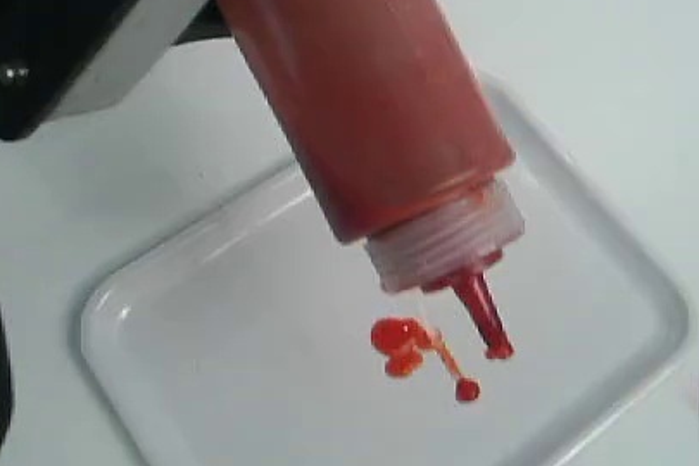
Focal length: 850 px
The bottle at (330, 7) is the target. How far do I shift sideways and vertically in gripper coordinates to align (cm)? left: 0.3 / up: 3.2
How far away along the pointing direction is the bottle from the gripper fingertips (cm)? 12.8
